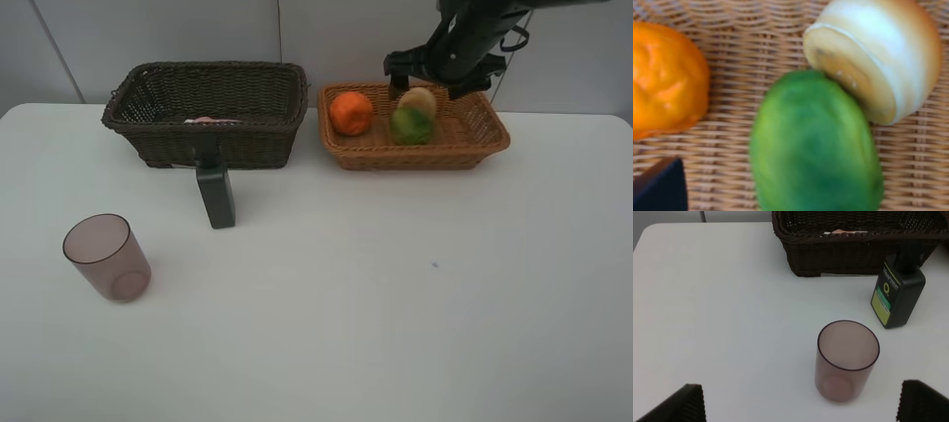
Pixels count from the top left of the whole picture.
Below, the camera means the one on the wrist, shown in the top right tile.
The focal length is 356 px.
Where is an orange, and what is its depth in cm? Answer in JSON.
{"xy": [658, 79], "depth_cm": 16.4}
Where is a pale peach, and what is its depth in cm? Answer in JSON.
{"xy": [880, 49], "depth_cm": 16.0}
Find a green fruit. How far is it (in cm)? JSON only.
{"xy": [815, 156], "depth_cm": 15.9}
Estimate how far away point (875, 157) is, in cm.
16.6
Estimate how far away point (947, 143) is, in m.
0.21
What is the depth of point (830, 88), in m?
0.17
